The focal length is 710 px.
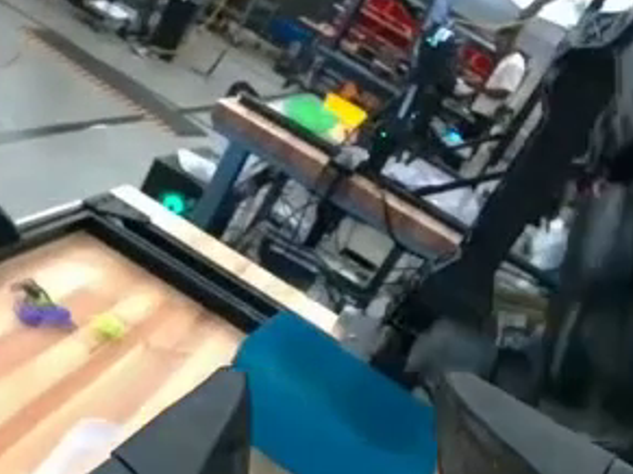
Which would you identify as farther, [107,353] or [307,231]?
[307,231]

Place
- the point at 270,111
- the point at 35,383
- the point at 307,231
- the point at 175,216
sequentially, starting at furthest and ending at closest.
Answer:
the point at 307,231 > the point at 270,111 > the point at 175,216 > the point at 35,383

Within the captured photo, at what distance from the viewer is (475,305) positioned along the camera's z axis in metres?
0.669

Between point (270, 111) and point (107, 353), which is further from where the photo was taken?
point (270, 111)

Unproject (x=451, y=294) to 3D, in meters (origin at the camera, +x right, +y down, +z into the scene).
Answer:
(0.127, 0.056, 0.676)

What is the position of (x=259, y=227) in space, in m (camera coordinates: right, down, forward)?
(-0.223, -0.035, 2.749)

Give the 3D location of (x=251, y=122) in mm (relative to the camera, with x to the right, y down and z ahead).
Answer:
(-162, -277, 1743)

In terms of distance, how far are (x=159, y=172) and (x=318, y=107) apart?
0.547 metres

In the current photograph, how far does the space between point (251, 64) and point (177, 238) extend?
15.711ft

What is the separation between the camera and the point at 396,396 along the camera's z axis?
0.635 metres

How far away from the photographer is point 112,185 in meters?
3.220

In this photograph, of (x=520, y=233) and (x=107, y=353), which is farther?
(x=520, y=233)

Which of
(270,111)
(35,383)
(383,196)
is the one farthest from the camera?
(270,111)

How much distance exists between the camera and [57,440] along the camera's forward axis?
0.458m

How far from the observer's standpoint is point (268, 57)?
5379 millimetres

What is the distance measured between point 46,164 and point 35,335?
8.874 feet

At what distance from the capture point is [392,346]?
2.344 ft

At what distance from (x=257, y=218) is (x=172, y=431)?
2.684 m

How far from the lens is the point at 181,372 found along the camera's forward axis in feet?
1.997

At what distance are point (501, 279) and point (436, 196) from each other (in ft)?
4.125

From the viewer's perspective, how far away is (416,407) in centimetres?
63.1

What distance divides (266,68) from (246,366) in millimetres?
5036

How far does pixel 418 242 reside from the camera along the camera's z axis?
5.600 ft
